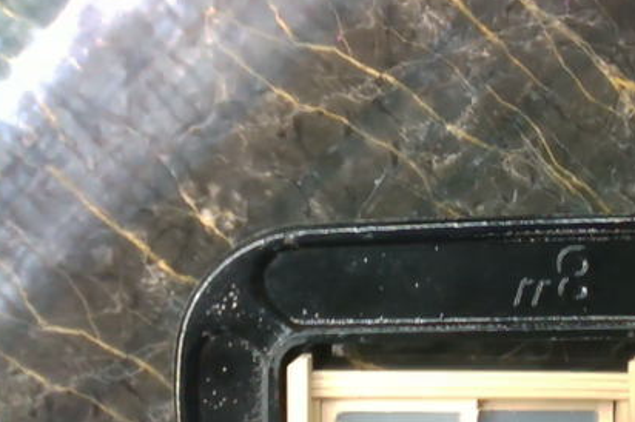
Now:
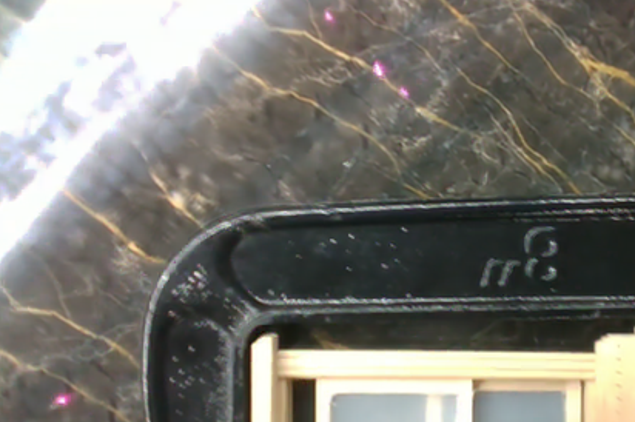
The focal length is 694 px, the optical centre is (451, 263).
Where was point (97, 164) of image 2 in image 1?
[125, 180]
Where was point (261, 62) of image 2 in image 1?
[290, 78]
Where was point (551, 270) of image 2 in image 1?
[583, 289]
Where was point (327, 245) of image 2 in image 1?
[359, 264]
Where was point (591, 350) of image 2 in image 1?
[624, 370]
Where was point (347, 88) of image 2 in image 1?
[377, 105]
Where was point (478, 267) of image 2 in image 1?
[511, 286]
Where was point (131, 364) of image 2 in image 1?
[162, 384]
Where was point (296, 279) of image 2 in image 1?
[329, 298]
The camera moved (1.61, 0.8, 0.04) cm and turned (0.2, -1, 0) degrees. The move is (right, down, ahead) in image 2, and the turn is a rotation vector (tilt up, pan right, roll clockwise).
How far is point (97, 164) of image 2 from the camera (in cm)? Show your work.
In image 1: (125, 180)
Lens distortion: small
Without the rotation = (125, 180) rotated by (-0.2, 1, 0) degrees = (140, 183)
Shift in x = 140 − 97 = 43 px
Pixels from centre = 140 − 451 = -311 px
Depth = (focal length × move right − pixels from centre × move ahead) / shift = (694 × 1.61 − (-311) × 0.04) / 43 = (1117.34 − (-12.44)) / 43 = 1129.78 / 43 = 26.3 cm
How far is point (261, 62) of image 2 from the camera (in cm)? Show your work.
In image 1: (290, 78)
Lens distortion: small
Without the rotation = (290, 78) rotated by (-0.2, 1, 0) degrees = (303, 81)
Shift in x = 303 − 261 = 42 px
Pixels from centre = 303 − 451 = -148 px
Depth = (focal length × move right − pixels from centre × move ahead) / shift = (694 × 1.61 − (-148) × 0.04) / 42 = (1117.34 − (-5.92)) / 42 = 1123.26 / 42 = 26.7 cm
